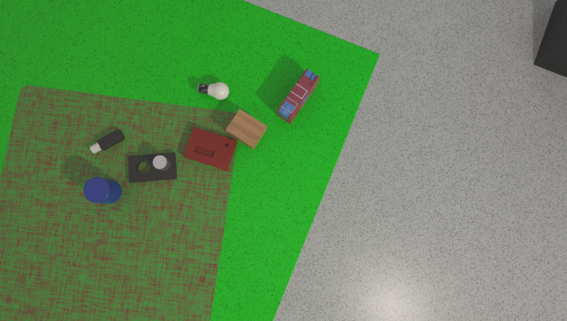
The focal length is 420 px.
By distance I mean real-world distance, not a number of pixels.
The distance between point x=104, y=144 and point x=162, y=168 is 109 millimeters.
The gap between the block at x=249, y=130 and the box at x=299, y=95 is 28 millimeters.
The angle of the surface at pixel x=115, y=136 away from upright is 88 deg.
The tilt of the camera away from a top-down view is 8 deg.
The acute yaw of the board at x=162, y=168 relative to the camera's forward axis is 85 deg.
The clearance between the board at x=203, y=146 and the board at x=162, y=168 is 15 millimeters.
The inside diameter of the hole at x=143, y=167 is 21 millimeters.
